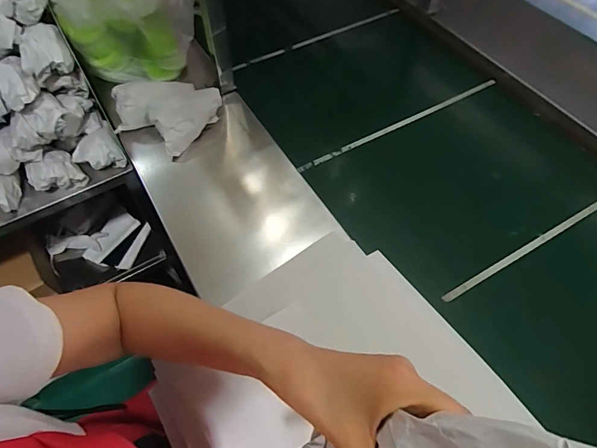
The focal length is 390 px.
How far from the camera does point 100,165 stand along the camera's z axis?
2.241 feet

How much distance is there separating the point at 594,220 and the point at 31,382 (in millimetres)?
775

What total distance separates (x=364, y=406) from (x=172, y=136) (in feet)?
1.786

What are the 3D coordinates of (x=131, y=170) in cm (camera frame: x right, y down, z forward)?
(-31.5, -10.0, 71.1)

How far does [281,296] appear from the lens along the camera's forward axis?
1.522ft

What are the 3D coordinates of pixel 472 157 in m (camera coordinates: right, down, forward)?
(0.422, -0.161, 0.971)

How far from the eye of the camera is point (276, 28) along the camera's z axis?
4.576 ft

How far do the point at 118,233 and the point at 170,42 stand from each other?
49.4 centimetres

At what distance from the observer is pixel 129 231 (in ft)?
3.226

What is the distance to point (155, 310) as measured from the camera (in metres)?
0.356

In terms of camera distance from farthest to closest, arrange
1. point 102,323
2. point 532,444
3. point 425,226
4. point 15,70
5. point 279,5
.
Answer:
point 279,5, point 425,226, point 15,70, point 102,323, point 532,444

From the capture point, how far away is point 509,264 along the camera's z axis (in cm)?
60.3

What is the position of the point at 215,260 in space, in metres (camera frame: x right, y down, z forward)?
(-0.240, 0.105, 1.098)

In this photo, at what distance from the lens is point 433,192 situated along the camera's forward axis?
3.481ft

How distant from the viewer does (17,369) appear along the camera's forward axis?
25.2 cm

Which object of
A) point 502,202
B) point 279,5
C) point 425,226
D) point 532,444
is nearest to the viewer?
point 532,444

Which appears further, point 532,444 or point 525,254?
point 525,254

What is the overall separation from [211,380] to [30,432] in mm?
187

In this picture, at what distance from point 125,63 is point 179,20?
13.4 cm

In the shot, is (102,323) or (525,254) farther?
(525,254)

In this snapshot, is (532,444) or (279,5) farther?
(279,5)

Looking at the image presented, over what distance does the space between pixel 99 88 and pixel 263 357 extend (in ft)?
2.341

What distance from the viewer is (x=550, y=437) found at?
175mm
